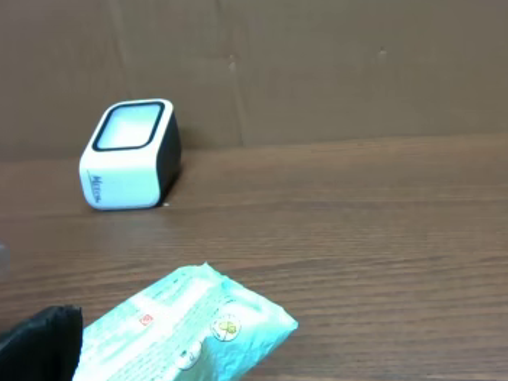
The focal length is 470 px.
Prompt: Q: how far are the fingertips from the green wipes packet?
1. 18 cm
2. 12 cm
Response: 2.

